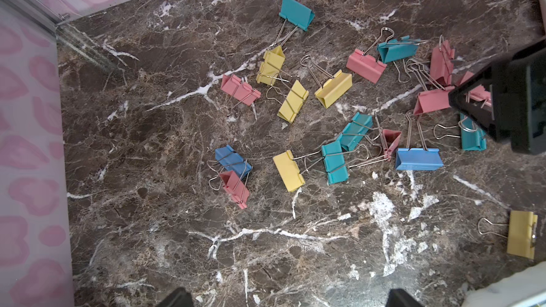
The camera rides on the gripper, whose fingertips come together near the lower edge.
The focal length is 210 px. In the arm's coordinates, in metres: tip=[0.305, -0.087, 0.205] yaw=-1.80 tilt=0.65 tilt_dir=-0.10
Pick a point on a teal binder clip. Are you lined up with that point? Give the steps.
Teal binder clip: pixel (397, 49)
Where the gripper would land if lowered vertically: (302, 246)
Error right in the picture ≈ 0.134 m
Error up in the picture ≈ 0.249 m
Picture right, in the arm's axes = (cos(yaw), sin(yaw)) = (cos(-1.80), sin(-1.80)) = (-0.227, -0.974)
Picture up, in the arm's axes = (-sin(yaw), cos(yaw)) = (0.974, -0.227)
Move = error right × picture right + error up × picture up = 0.134 × (-0.227, -0.974) + 0.249 × (0.974, -0.227) = (0.212, -0.187) m
Goal = tip + move = (0.305, -0.087) + (0.212, -0.187) = (0.517, -0.274) m
Distance to move = √(0.212² + (-0.187)²) = 0.283 m
Lined up (within 0.02 m)? 0.283 ≥ 0.02, so no
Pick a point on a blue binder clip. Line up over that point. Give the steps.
Blue binder clip: pixel (228, 158)
Where the gripper would land if lowered vertically: (302, 246)
Error right in the picture ≈ -0.103 m
Error up in the picture ≈ 0.114 m
Picture right, in the arm's axes = (cos(yaw), sin(yaw)) = (cos(-1.80), sin(-1.80)) = (-0.227, -0.974)
Picture up, in the arm's axes = (-sin(yaw), cos(yaw)) = (0.974, -0.227)
Move = error right × picture right + error up × picture up = -0.103 × (-0.227, -0.974) + 0.114 × (0.974, -0.227) = (0.134, 0.074) m
Goal = tip + move = (0.305, -0.087) + (0.134, 0.074) = (0.439, -0.013) m
Distance to move = √(0.134² + 0.074²) = 0.153 m
Lined up already (within 0.02 m)? 0.153 ≥ 0.02, so no
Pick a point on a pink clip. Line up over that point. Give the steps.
Pink clip: pixel (364, 65)
Where the gripper would land if lowered vertically: (302, 246)
Error right in the picture ≈ 0.090 m
Error up in the picture ≈ 0.234 m
Picture right, in the arm's axes = (cos(yaw), sin(yaw)) = (cos(-1.80), sin(-1.80)) = (-0.227, -0.974)
Picture up, in the arm's axes = (-sin(yaw), cos(yaw)) = (0.974, -0.227)
Move = error right × picture right + error up × picture up = 0.090 × (-0.227, -0.974) + 0.234 × (0.974, -0.227) = (0.207, -0.141) m
Goal = tip + move = (0.305, -0.087) + (0.207, -0.141) = (0.512, -0.228) m
Distance to move = √(0.207² + (-0.141)²) = 0.250 m
Lined up already (within 0.02 m)? 0.250 ≥ 0.02, so no
